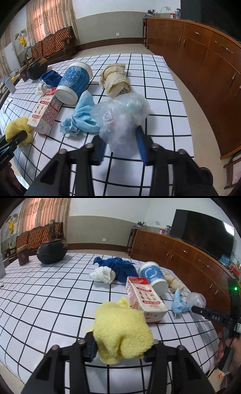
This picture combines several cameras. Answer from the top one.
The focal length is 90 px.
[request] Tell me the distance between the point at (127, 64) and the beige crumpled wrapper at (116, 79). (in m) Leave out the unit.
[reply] 0.154
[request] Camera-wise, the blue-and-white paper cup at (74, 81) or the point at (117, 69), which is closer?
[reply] blue-and-white paper cup at (74, 81)
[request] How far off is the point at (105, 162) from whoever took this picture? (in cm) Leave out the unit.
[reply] 10.9
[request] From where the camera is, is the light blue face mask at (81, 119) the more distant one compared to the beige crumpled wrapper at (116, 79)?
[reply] no
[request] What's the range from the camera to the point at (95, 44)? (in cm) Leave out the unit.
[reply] 204.8
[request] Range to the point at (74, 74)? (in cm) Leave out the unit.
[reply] 16.6
